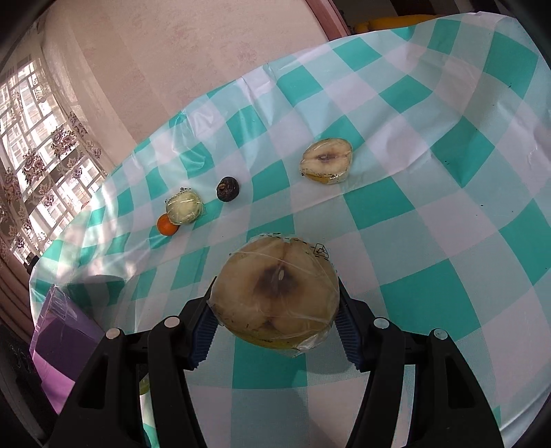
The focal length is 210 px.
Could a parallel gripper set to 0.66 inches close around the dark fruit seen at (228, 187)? no
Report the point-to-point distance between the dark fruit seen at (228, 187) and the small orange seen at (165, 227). 5.4 inches
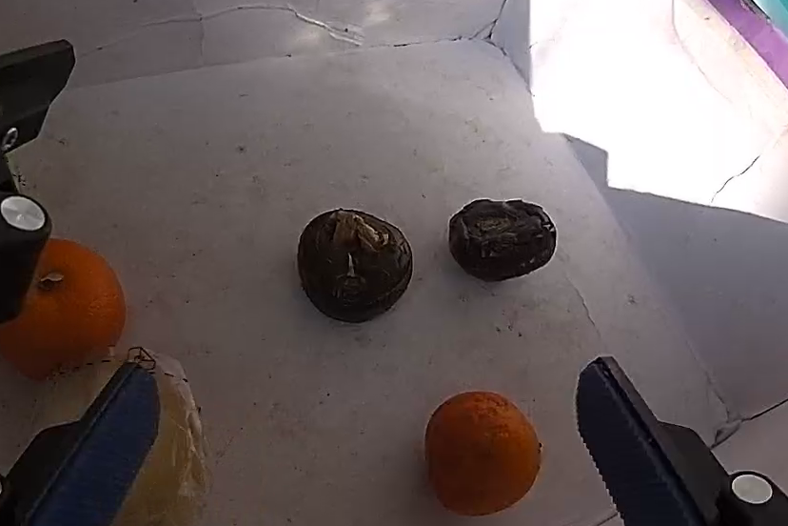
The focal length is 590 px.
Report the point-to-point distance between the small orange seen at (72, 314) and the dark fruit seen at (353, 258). 3.6 inches
